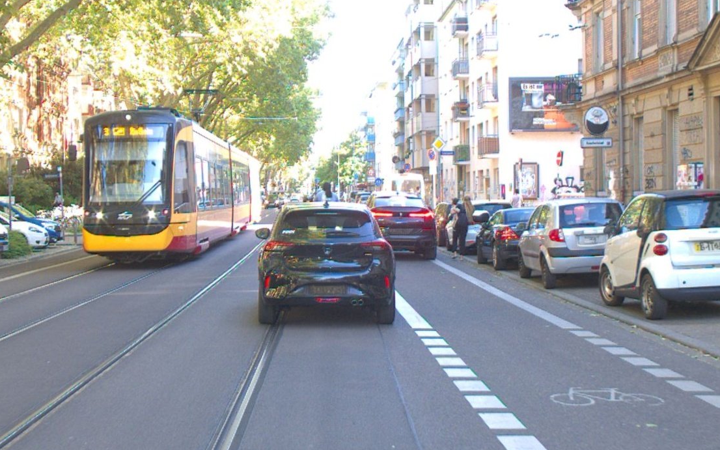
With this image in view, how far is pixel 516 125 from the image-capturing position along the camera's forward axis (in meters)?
55.6

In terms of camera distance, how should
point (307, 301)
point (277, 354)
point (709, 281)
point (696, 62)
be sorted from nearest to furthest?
point (277, 354)
point (307, 301)
point (709, 281)
point (696, 62)

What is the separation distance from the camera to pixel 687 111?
29.1 meters

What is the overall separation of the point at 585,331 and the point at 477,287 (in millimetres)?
6360

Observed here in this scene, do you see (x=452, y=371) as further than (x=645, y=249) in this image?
No

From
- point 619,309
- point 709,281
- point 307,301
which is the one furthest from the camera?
point 619,309

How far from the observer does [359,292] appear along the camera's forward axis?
40.3ft

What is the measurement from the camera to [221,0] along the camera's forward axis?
3347 centimetres

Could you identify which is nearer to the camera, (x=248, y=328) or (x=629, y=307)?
(x=248, y=328)

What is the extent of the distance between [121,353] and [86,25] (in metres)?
33.5

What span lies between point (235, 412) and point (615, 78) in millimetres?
29813

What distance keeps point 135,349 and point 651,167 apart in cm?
2442

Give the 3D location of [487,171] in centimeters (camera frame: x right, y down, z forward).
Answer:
(759, -302, 6251)

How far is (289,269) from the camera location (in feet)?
40.2

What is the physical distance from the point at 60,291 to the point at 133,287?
125 centimetres

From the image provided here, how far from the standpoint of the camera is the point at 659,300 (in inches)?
522

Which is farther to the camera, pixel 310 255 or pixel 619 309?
pixel 619 309

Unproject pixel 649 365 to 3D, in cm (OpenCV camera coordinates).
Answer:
(271, 124, 993)

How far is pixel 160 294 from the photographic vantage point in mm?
16914

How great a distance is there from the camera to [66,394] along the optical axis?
847cm

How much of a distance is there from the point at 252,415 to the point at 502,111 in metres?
50.4

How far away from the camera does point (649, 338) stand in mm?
11785

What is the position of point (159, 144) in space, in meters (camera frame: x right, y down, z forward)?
(-4.66, -1.76, 24.24)
